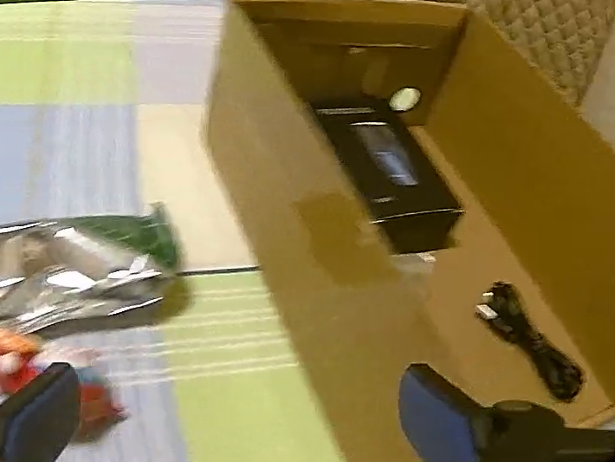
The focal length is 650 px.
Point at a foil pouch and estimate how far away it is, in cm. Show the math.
Pixel: (53, 271)
Edges: (8, 225), (37, 331)
Apparent size = √((37 - 8)² + (331 - 225)²) = 110 px
Actual size ≈ 6.1 cm
Depth = focal length · actual size / apparent size = 650 · 6.1 / 110 = 36.0 cm
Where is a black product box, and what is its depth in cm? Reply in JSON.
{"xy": [399, 185], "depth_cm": 43.5}
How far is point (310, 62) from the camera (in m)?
0.468
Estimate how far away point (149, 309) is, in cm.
38.4
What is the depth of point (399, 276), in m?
0.262
